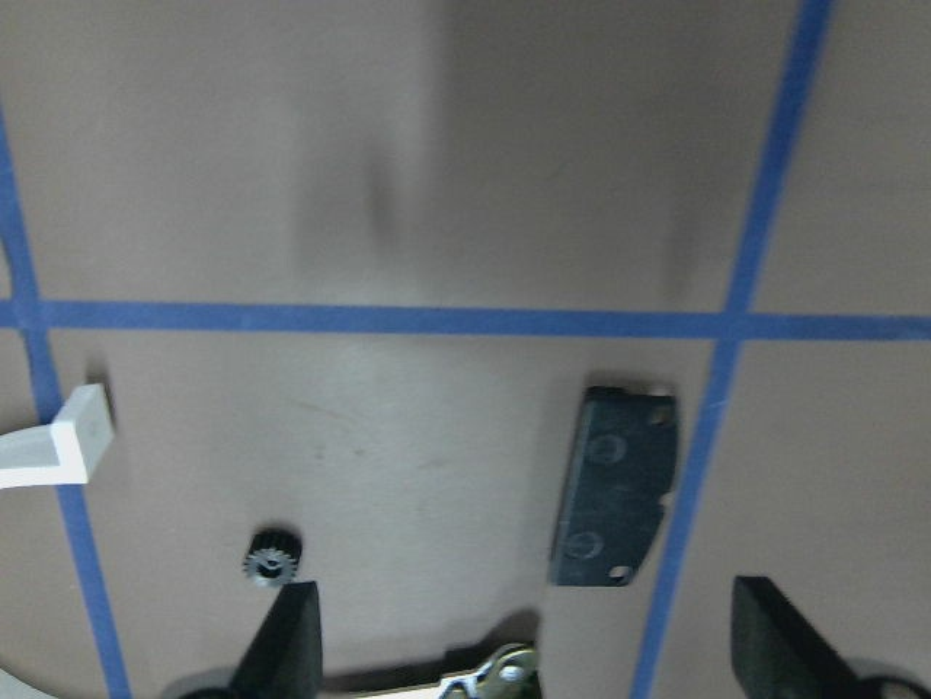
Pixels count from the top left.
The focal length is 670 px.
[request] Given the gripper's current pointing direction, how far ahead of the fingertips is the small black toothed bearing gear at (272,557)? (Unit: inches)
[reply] 3.8 in.
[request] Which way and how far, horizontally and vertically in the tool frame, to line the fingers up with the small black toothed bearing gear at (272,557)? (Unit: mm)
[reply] Left: 89 mm; down: 33 mm.
